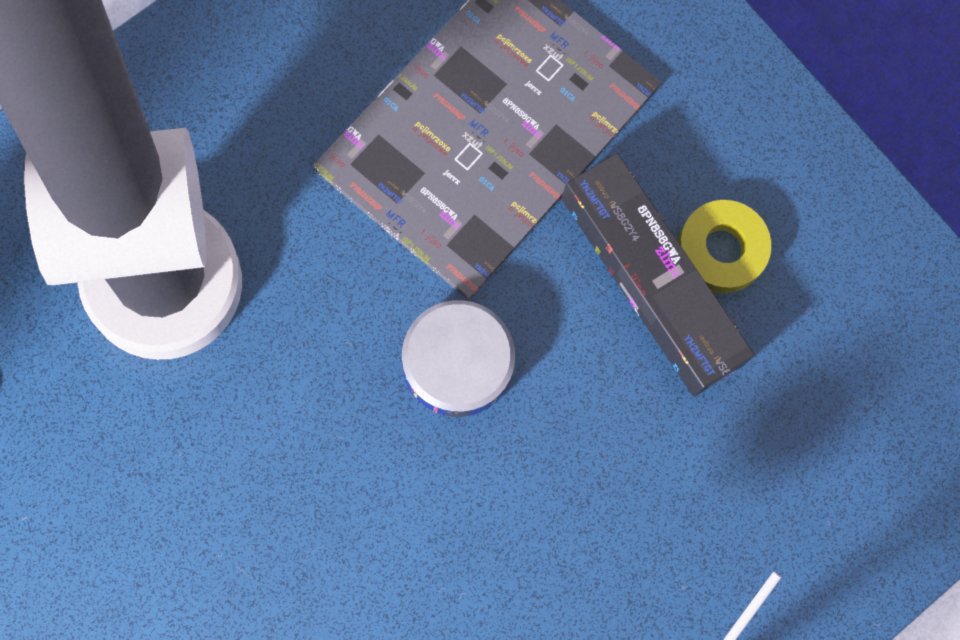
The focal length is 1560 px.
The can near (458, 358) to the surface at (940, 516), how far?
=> 15.3 inches
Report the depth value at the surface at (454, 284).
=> 47.4 inches
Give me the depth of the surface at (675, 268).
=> 46.5 inches
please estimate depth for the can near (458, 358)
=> 45.9 inches
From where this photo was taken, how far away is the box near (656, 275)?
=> 46.4 inches
